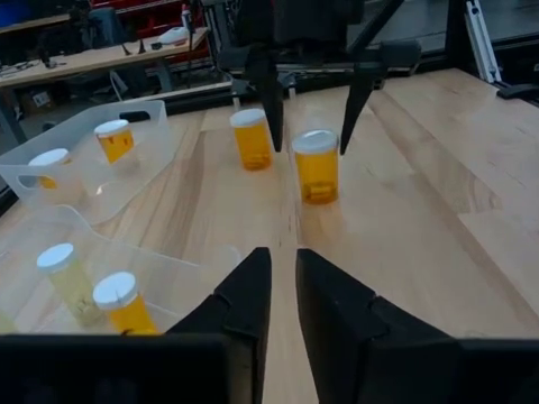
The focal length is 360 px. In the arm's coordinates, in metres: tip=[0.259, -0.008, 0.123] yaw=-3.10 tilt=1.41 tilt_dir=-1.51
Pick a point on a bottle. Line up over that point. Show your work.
Bottle: at (317, 166)
Where the gripper would land: below the picture
Error right in the picture ≈ 0.038 m
Error up in the picture ≈ 0.240 m
Picture right, in the arm's axes = (cos(yaw), sin(yaw)) = (cos(-3.10), sin(-3.10)) = (-0.999, -0.042)
Picture up, in the arm's axes = (-sin(yaw), cos(yaw)) = (0.042, -0.999)
Move = error right × picture right + error up × picture up = 0.038 × (-0.999, -0.042) + 0.240 × (0.042, -0.999) = (-0.028, -0.241) m
New position = tip + move = (0.259, -0.008) + (-0.028, -0.241) = (0.231, -0.249) m
Length of the move = √((-0.028)² + (-0.241)²) = 0.243 m
Lined up before moving (within 0.02 m)? 0.243 ≥ 0.02, so no
